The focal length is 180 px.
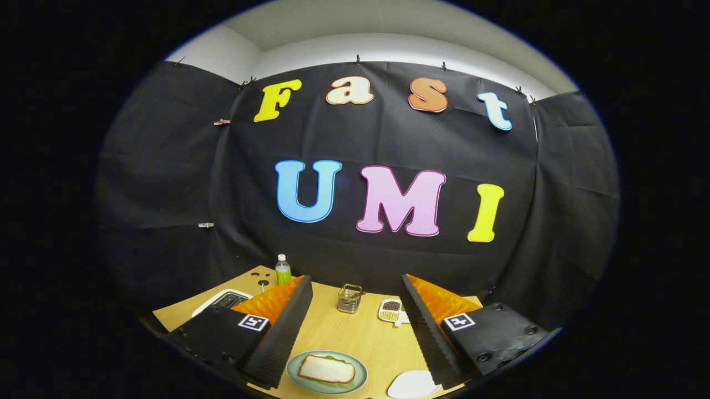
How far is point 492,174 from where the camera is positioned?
673mm

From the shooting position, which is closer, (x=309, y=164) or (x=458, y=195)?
(x=458, y=195)

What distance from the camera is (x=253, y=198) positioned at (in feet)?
2.795

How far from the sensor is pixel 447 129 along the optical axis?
689 mm

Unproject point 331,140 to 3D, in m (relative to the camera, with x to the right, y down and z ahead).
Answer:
(-0.129, -0.343, 0.763)

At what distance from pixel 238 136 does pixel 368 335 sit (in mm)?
1292

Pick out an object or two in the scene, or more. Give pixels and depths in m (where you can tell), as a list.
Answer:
- toaster [223, 301]
- small white dish [391, 310]: 0.580 m
- green plate [359, 382]
- wooden table [355, 338]: 0.436 m
- black cloth wall [166, 182]
- small bottle [283, 270]: 0.639 m

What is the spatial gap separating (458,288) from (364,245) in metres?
0.550

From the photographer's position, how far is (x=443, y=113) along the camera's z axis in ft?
2.240

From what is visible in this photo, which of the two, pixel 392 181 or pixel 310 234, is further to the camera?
pixel 310 234

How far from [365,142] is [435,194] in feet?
1.283

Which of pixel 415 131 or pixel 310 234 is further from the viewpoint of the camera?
pixel 310 234

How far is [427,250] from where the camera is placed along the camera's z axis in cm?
73.7

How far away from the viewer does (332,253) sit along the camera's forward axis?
805mm

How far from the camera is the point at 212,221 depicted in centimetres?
85.3

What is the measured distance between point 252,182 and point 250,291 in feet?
2.082

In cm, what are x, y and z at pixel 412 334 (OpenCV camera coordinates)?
(17.5, 49.2, 44.1)

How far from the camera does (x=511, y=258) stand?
2.216 ft
